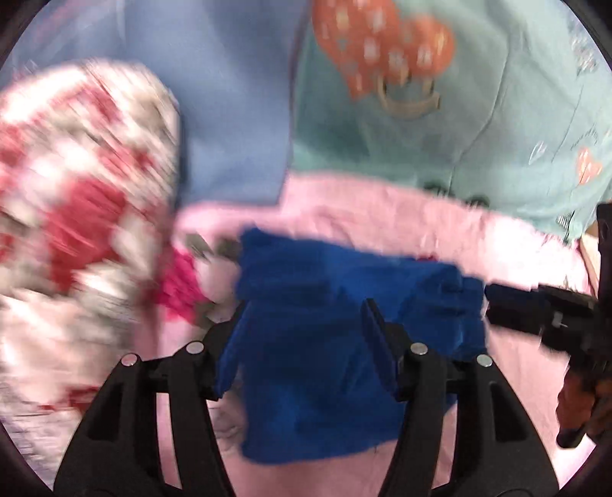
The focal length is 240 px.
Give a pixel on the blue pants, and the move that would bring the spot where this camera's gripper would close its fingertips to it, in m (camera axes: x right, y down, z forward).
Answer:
[328,344], offset (0.014, 0.027, 0.003)

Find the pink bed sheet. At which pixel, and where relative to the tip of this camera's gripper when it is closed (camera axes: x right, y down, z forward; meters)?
(382, 213), offset (0.083, -0.066, 0.112)

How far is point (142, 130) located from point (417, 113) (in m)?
0.266

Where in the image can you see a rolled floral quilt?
(77,213)

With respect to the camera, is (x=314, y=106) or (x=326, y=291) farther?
(x=314, y=106)

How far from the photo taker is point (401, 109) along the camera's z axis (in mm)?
215

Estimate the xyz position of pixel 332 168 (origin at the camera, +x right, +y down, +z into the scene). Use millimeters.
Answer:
(32, -90, 275)

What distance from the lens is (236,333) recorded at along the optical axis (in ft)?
0.285

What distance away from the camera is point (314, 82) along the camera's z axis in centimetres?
20.7

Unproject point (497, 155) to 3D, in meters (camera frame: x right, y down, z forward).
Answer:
(0.278, -0.127, 0.237)

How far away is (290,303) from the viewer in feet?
0.495

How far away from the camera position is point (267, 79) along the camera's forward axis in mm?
161

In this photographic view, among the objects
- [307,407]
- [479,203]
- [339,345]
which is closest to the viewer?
[307,407]

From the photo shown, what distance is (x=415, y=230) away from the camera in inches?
9.73

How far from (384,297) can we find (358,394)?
7.1cm

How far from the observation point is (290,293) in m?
0.155

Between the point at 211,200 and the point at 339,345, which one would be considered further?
the point at 211,200

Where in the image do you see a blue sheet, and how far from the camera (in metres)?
(229, 95), 0.168 metres

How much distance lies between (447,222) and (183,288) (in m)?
0.298

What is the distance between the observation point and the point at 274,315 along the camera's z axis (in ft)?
0.475

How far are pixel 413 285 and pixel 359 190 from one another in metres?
0.118
